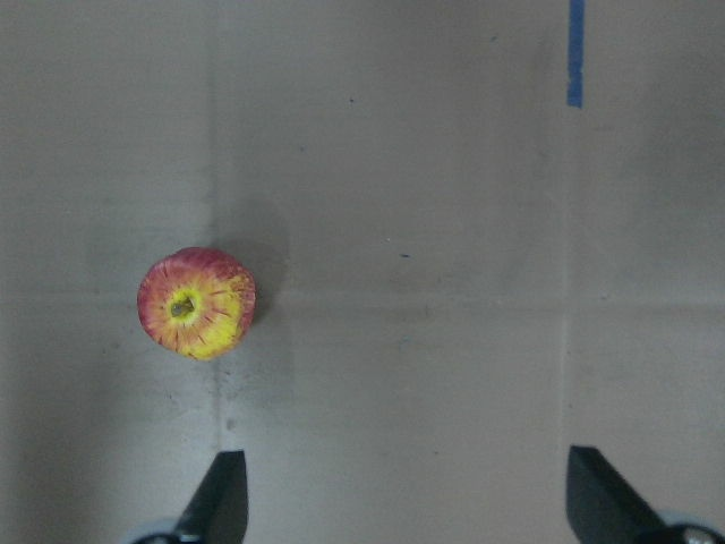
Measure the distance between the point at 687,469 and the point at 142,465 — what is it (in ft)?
1.286

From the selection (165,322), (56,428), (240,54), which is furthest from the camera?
(56,428)

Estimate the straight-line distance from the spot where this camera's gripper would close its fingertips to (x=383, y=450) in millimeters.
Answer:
228

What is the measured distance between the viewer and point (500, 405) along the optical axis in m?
0.373

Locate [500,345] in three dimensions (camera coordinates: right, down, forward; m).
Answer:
(0.096, 0.050, 0.370)

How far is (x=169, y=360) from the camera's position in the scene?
15.00 inches

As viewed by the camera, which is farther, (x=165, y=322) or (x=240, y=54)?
(x=240, y=54)

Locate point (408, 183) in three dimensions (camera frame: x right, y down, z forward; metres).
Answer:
(0.031, -0.063, 0.366)

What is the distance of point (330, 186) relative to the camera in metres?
0.368

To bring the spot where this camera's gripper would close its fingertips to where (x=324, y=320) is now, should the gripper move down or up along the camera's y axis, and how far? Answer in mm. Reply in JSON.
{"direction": "up", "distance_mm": 25}

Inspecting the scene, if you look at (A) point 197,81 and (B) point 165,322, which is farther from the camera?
(A) point 197,81

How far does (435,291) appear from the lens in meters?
0.370

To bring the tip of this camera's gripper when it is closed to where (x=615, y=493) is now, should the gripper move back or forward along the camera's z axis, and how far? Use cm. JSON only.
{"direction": "back", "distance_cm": 4.2}

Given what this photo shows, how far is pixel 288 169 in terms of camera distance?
0.369m

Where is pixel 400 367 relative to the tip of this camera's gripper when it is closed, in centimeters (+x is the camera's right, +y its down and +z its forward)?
(1.4, 0.9, 21.4)

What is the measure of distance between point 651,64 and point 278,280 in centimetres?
29.5

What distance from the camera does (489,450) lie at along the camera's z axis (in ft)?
1.231

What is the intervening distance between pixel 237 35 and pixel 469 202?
19.8cm

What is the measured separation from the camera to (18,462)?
0.391 metres

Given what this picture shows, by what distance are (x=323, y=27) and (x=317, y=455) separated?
30.1 cm

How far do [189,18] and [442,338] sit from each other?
0.932 feet

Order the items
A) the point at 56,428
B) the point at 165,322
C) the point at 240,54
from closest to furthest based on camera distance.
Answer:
the point at 165,322, the point at 240,54, the point at 56,428

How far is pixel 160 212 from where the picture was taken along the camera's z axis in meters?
0.374

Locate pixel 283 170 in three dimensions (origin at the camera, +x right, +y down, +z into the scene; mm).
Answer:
(-56, -72, 369)

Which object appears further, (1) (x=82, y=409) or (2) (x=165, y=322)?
(1) (x=82, y=409)

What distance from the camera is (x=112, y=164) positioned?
374 millimetres

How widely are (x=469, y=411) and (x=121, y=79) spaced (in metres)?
0.340
